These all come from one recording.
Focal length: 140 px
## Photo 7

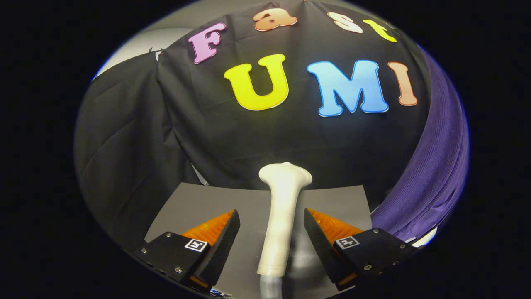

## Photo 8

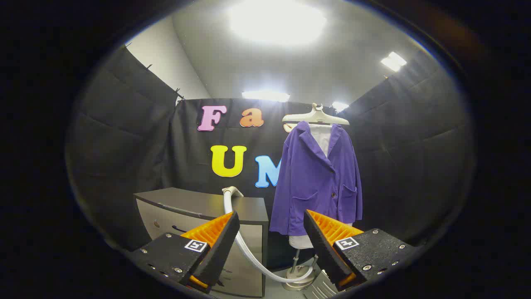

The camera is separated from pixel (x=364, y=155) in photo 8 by 0.956 m.
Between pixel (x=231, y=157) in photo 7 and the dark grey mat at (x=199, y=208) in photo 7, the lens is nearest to the dark grey mat at (x=199, y=208) in photo 7.
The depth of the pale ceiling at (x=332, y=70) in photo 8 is 1.934 m.
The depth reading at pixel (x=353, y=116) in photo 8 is 1.133 m.
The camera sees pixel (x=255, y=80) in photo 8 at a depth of 2.454 m.
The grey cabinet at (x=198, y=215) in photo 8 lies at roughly 0.334 m from the camera.
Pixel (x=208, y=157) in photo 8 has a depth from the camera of 1.102 m.
